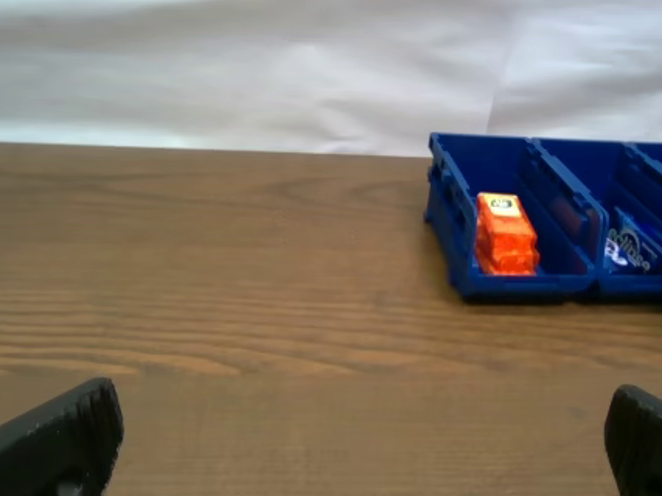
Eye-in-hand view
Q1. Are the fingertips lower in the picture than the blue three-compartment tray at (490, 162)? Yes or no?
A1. Yes.

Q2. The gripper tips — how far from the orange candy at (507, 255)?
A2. Looks like 0.334 metres.

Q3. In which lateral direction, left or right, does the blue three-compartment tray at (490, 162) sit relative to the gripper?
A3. Confirmed: right.

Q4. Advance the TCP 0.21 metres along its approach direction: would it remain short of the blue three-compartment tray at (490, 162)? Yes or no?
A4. Yes

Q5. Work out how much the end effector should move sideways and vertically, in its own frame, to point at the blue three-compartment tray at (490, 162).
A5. You'd move 0.108 metres right and 0.089 metres down.

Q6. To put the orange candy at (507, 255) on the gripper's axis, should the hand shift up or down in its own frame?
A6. You'd move down.

